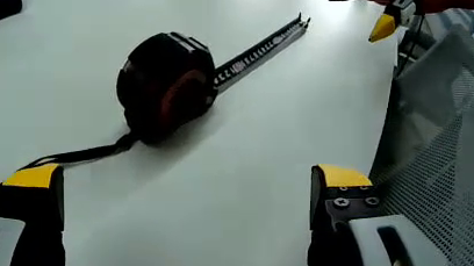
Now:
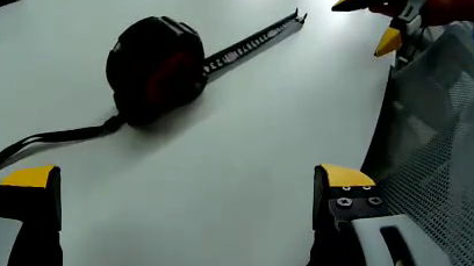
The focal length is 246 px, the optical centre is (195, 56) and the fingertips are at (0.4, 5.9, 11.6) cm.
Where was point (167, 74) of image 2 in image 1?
[179, 92]
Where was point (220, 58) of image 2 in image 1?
[228, 69]
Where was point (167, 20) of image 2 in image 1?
[177, 36]
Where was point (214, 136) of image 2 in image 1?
[224, 148]
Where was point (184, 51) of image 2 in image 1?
[196, 68]
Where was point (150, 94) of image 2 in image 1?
[163, 112]
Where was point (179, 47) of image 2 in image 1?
[191, 63]
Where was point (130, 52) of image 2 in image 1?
[141, 71]
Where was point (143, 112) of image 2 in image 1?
[156, 129]
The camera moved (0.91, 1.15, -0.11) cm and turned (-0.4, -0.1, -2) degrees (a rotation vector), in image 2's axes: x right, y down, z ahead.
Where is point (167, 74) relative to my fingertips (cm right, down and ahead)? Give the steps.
Match in image 1: (179, 92)
Lens distortion: small
Without the rotation = (179, 92) rotated by (0.4, 0.1, 2) degrees = (178, 90)
Parallax in y = 90 - 74 = 16 px
Pixels from centre = 90 - 56 = 34 px
Depth = (focal length · move down - pixels from centre · move ahead) / parallax = (246 · 1.15 - 34 · (-0.11)) / 16 = (282.9 - (-3.74)) / 16 = 286.64 / 16 = 17.9 cm
Right of the camera = (x - centre x) · depth / focal length = (167 - 195) · 17.9 / 246 = -2.0 cm
Down from the camera = (y - centre y) · depth / focal length = (74 - 56) · 17.9 / 246 = 1.3 cm
From the fingertips = (right, down, depth) - fingertips = (-2.0, 1.3, 17.9) - (0.4, 5.9, 11.6) = (-2.4, -4.6, 6.3) cm
Is that point where the fingertips would close? no
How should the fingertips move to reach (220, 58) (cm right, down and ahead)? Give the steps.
Match in image 1: (228, 69)
Lens distortion: small
Without the rotation = (228, 69) rotated by (0.4, 0.1, 2) degrees = (228, 68)
Parallax in y = 68 - 58 = 10 px
Pixels from centre = 68 - 56 = 12 px
Depth = (focal length · move down - pixels from centre · move ahead) / parallax = (246 · 1.15 - 12 · (-0.11)) / 10 = (282.9 - (-1.32)) / 10 = 284.22 / 10 = 28.4 cm
Right of the camera = (x - centre x) · depth / focal length = (220 - 195) · 28.4 / 246 = 2.9 cm
Down from the camera = (y - centre y) · depth / focal length = (58 - 56) · 28.4 / 246 = 0.2 cm
From the fingertips = (right, down, depth) - fingertips = (2.9, 0.2, 28.4) - (0.4, 5.9, 11.6) = (2.5, -5.7, 16.8) cm
Is that point where the fingertips would close? no
